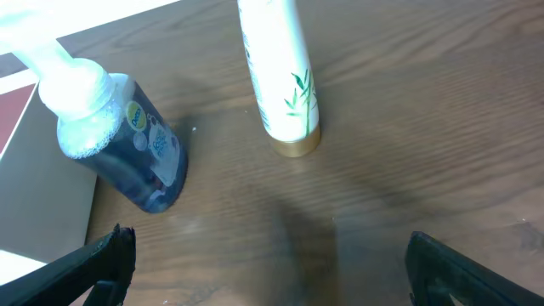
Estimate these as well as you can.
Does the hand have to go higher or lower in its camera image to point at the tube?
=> up
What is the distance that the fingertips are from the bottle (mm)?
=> 149 millimeters
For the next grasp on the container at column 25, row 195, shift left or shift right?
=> left
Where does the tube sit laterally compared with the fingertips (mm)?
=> right: 7 millimeters
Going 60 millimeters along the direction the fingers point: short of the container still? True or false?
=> true
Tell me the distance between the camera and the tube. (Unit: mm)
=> 183 millimeters
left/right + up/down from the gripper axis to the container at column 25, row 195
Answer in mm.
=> left: 187 millimeters; down: 47 millimeters
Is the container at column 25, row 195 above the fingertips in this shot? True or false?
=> true
